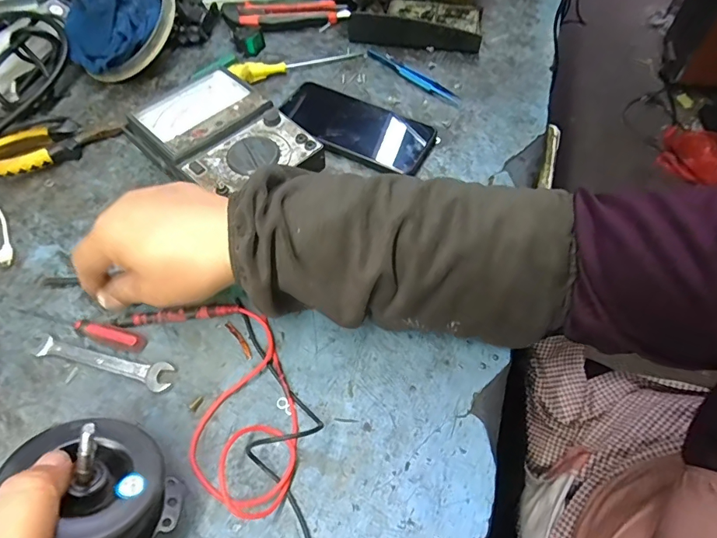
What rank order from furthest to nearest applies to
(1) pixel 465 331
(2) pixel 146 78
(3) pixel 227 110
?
(2) pixel 146 78
(3) pixel 227 110
(1) pixel 465 331

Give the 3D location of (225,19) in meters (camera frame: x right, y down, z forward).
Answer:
(-0.168, -0.317, 0.564)

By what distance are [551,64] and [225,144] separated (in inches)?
15.55

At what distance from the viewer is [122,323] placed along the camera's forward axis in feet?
1.156

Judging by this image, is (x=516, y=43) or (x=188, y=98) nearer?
(x=188, y=98)

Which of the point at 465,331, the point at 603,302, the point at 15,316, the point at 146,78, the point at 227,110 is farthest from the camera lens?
the point at 146,78

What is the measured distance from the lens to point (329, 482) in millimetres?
299

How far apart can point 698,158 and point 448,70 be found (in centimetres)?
135.5

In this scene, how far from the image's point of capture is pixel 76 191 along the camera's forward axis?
437 mm

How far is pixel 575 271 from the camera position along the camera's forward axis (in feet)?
0.975

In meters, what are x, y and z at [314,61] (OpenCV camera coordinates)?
(-0.053, -0.250, 0.534)

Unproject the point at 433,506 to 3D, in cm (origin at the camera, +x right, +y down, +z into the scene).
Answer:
(4.9, 15.4, 28.9)

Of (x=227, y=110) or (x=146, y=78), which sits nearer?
(x=227, y=110)

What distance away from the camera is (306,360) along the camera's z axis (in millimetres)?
343

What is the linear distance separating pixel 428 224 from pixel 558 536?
0.343 meters

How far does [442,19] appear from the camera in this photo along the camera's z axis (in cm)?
57.4

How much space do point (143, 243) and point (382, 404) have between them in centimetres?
19.9

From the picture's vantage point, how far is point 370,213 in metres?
0.298

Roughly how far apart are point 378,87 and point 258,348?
332 mm

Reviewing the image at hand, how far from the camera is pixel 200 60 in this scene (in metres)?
0.542

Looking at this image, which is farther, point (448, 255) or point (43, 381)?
point (43, 381)

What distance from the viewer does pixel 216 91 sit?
1.466 feet

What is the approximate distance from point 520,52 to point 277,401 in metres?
0.491
